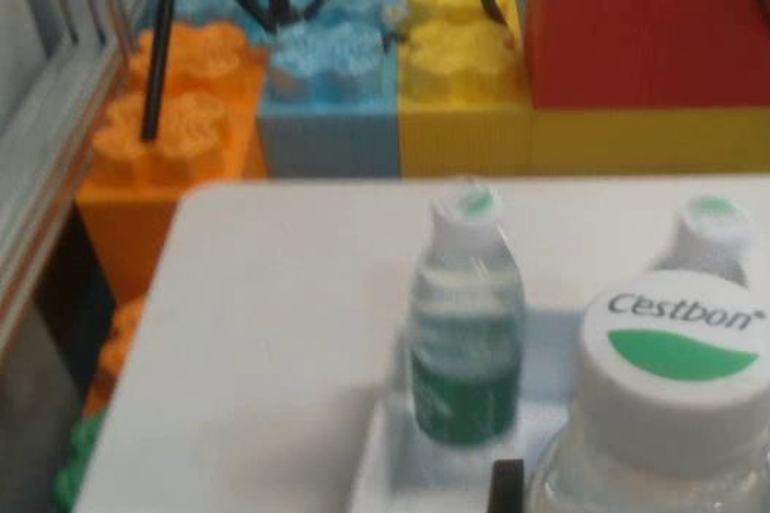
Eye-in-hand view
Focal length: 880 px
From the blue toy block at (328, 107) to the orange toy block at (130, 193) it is 23 cm.
